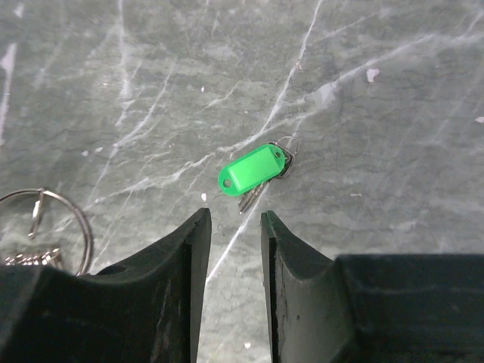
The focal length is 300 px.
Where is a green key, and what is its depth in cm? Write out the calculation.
Position in the image: (259, 165)
Opposite edges: (220, 187), (282, 153)
Span in pixels = √((282 - 220)² + (187 - 153)²) = 71 px
Actual span ≈ 4.8 cm
Distance from the camera = focal length × actual span / span in pixels = 300 × 4.8 / 71 = 20.3 cm
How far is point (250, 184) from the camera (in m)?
0.198
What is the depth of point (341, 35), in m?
0.199
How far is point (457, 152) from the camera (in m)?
0.194
